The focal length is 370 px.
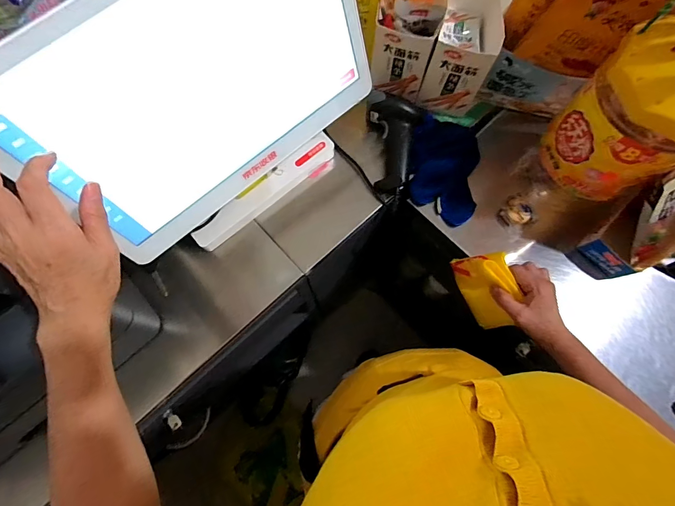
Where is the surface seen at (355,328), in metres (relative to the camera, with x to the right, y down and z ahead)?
(0.061, 0.259, 1.278)

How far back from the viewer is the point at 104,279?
31.0 centimetres

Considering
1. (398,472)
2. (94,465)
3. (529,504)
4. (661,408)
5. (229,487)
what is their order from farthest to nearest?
1. (229,487)
2. (661,408)
3. (94,465)
4. (398,472)
5. (529,504)

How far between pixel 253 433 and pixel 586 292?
1.011m

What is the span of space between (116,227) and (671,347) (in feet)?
2.442

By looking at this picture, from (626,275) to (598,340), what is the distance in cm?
10.1

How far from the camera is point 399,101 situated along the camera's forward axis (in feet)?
1.877

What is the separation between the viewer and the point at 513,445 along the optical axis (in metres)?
0.222

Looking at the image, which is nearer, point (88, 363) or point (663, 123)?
point (88, 363)

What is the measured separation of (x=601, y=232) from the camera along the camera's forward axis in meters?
0.527

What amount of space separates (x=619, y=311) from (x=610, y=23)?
0.374 metres

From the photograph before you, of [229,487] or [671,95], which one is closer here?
[671,95]

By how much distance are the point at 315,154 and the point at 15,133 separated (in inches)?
14.29

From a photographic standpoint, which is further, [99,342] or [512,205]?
[512,205]

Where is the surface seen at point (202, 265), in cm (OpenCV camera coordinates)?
(-27.0, 2.4, 73.7)

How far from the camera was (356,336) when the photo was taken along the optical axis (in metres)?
1.279

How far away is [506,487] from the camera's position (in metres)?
0.200

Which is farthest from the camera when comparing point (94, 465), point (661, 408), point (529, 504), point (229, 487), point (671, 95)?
point (229, 487)

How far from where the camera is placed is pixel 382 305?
4.038 ft

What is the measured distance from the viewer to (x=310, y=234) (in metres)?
0.617

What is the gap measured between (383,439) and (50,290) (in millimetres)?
274

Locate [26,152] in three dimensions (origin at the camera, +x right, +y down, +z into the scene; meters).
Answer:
(-0.258, -0.084, 0.307)

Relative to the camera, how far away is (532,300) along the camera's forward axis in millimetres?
492
